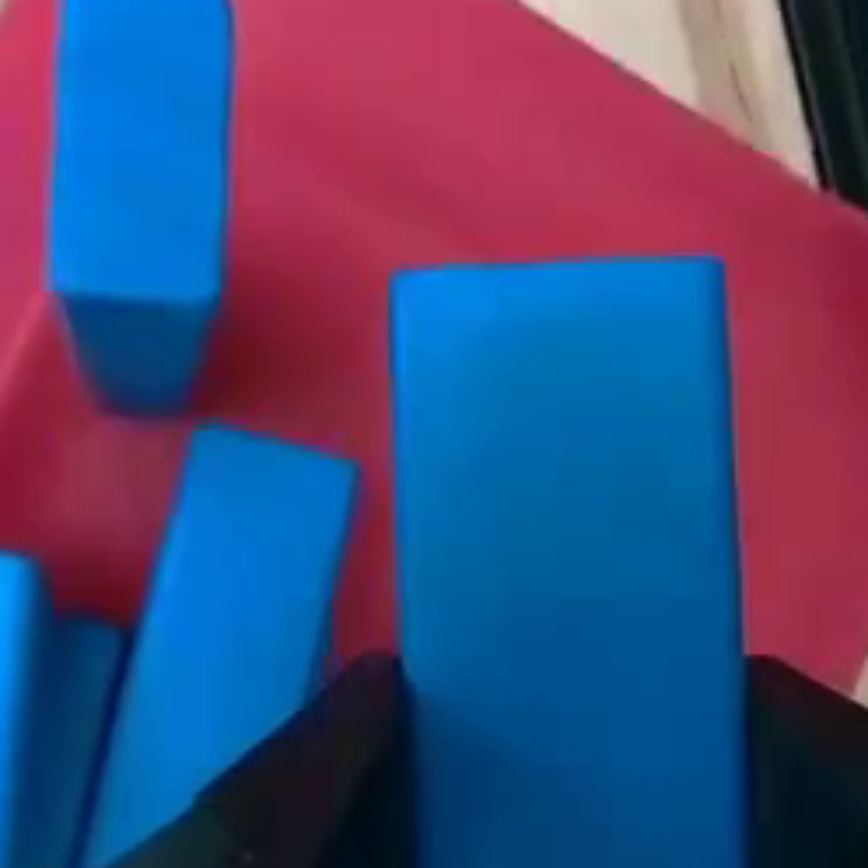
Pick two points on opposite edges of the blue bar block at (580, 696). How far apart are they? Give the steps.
Physical span ≈ 2.7 cm
Edge pixels: (413, 703), (738, 691)
Apparent span = √((738 - 413)² + (703 - 691)²) = 325 px
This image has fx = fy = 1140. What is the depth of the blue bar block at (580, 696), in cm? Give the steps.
Depth = focal length × physical span / apparent span = 1140 × 2.7 / 325 = 9.5 cm
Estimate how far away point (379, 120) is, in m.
0.166
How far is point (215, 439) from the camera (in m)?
0.155
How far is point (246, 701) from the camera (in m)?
0.156
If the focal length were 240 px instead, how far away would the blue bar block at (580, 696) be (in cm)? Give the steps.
Depth = focal length × physical span / apparent span = 240 × 2.7 / 325 = 2.0 cm
